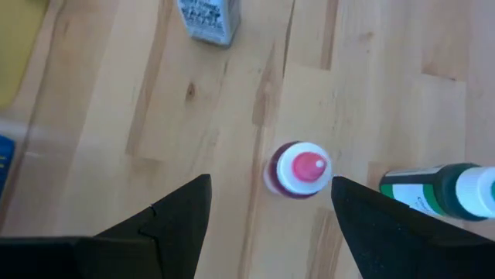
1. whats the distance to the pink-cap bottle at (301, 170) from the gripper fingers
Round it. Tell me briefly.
Around 2 centimeters to the pink-cap bottle at (301, 170).
